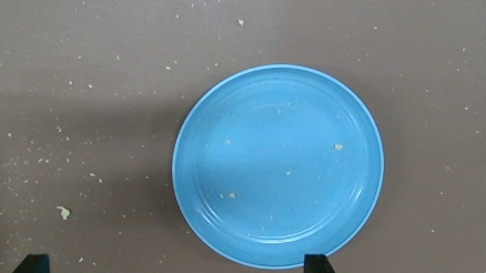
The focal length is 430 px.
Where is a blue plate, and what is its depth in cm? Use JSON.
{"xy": [280, 159], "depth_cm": 42.1}
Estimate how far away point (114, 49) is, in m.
0.41
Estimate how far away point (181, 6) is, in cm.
40.5
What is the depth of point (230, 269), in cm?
44.0
